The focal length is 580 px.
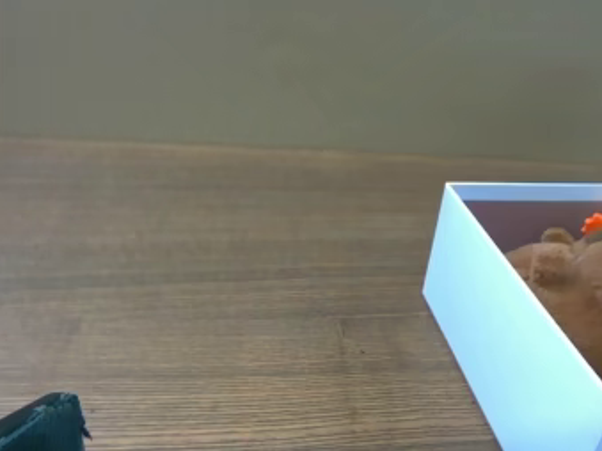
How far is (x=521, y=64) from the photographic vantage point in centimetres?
59.7

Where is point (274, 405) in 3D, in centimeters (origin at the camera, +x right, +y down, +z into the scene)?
(-1.4, 9.9, 32.0)

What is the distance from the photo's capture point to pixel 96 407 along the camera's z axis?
12.39 inches

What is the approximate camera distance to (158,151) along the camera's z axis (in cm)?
59.7

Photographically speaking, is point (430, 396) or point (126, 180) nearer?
point (430, 396)

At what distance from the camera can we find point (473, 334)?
332 mm

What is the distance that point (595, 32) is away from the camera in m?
0.582

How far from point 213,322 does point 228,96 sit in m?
0.293

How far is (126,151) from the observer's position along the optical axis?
1.939ft

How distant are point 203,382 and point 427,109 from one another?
1.331 ft

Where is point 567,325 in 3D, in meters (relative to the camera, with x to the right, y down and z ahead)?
(0.141, 0.053, 0.292)

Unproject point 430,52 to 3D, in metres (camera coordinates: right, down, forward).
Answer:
(0.135, -0.180, 0.585)

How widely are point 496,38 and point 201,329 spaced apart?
0.427 m

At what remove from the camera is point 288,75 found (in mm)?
590

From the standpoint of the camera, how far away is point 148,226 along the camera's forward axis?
1.557 feet

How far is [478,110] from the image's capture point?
0.621 m

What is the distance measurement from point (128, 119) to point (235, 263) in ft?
0.824

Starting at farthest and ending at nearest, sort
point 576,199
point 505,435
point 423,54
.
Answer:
point 423,54, point 576,199, point 505,435

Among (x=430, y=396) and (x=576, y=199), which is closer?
(x=430, y=396)

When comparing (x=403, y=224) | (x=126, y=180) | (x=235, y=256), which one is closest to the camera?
(x=235, y=256)

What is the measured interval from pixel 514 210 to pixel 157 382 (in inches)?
9.87

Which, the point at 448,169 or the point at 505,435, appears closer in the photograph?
the point at 505,435

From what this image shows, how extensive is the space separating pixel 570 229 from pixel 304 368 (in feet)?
0.700
